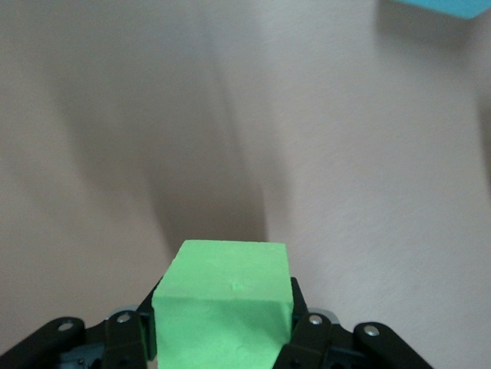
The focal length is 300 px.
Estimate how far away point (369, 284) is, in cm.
20.9
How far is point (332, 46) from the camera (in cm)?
19.0
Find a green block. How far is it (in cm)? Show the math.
Position in the image: (222, 301)
Opposite edges: (153, 304), (292, 304)
Size in the image = 292 - 153 = 139 px
Actual size ≈ 5.7 cm
Distance from the camera = focal length · actual size / size in the image = 300 · 5.7 / 139 = 12.3 cm
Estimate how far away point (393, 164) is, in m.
0.197
